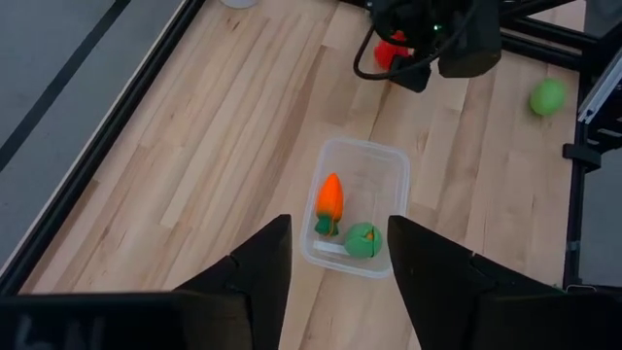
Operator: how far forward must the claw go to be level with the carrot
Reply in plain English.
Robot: The fingertips would draw level with the carrot after a forward move of 12.1 in.
